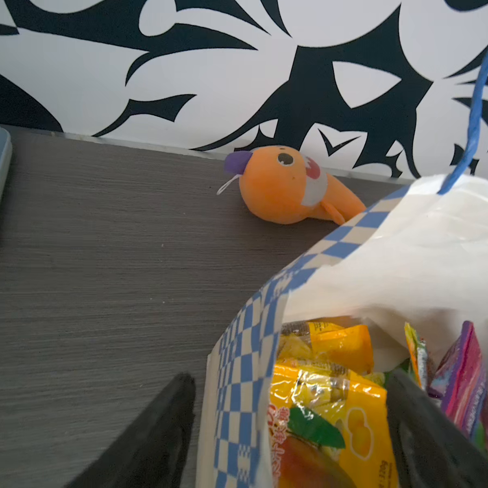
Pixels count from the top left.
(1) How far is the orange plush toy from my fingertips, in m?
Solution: About 0.273 m.
